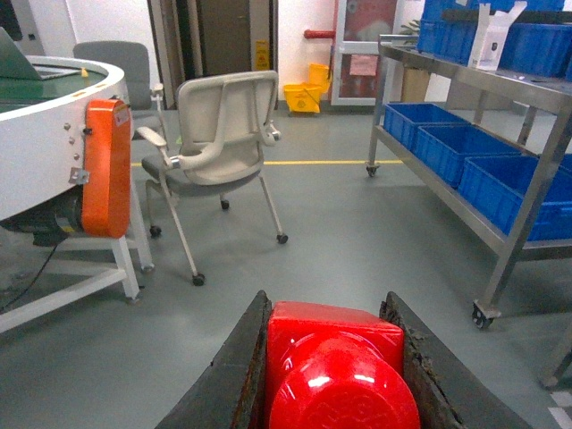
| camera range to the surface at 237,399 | 6.0 centimeters |
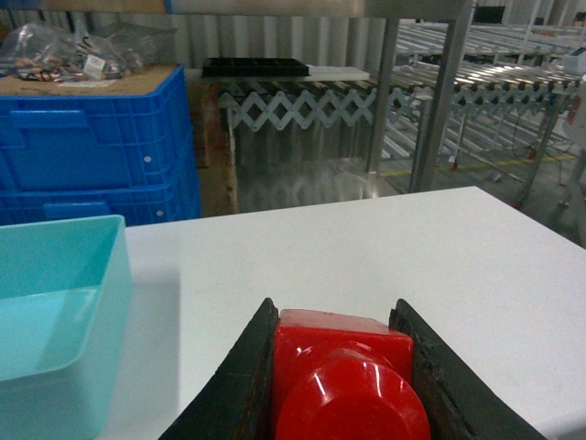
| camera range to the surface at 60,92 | 67.2 centimeters |
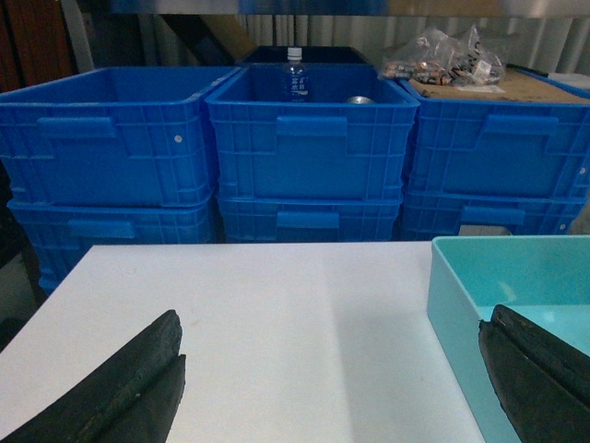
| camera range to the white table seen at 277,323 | 44.9 centimeters |
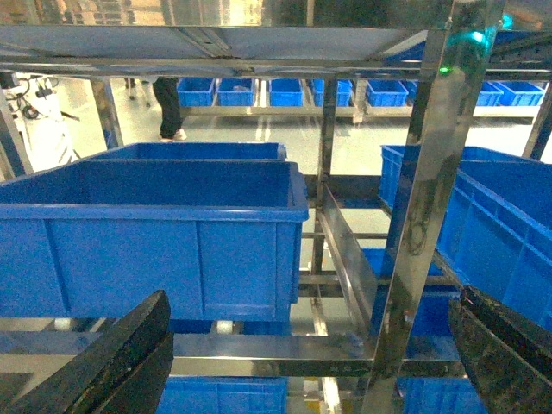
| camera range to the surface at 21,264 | 45.6 centimeters |
